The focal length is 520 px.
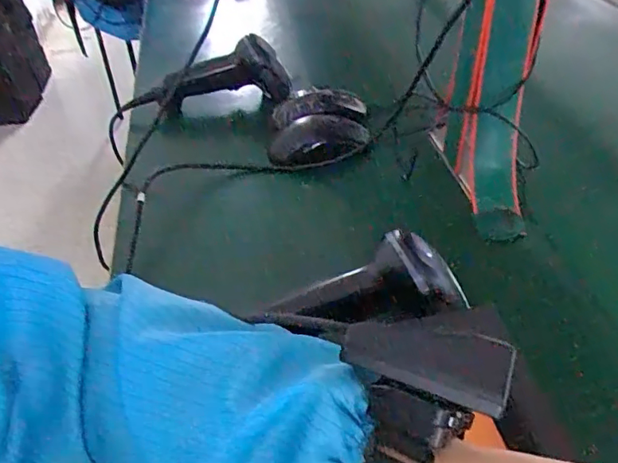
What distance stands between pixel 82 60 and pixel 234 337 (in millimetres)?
2288

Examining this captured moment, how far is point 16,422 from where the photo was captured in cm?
25.7

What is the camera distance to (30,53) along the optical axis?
223.8 centimetres

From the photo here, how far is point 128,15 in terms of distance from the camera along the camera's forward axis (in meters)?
1.398

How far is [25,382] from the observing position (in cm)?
25.7

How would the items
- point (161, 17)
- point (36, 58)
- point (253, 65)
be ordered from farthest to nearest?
point (36, 58) → point (161, 17) → point (253, 65)

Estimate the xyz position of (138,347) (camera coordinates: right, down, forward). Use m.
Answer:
(-0.083, 0.056, 0.255)

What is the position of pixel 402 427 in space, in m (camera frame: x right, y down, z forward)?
(0.039, 0.082, 0.218)

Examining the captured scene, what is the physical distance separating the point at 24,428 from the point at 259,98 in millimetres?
506

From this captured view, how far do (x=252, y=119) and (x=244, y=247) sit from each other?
0.544ft

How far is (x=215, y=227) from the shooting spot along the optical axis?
0.655 m

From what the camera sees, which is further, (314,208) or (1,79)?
(1,79)

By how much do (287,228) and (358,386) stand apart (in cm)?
43.3

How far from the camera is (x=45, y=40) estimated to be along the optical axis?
237.3cm

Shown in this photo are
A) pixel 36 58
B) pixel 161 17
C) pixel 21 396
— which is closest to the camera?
pixel 21 396

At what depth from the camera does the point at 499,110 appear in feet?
1.552

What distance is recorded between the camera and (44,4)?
8.041 feet

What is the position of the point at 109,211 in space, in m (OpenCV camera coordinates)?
(-0.223, -0.023, 0.586)

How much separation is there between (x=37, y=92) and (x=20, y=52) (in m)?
0.169

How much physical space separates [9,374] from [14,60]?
238.7cm

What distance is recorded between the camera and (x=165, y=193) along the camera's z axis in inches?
24.23

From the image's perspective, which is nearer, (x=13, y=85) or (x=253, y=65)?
(x=253, y=65)

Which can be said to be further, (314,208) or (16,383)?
(314,208)
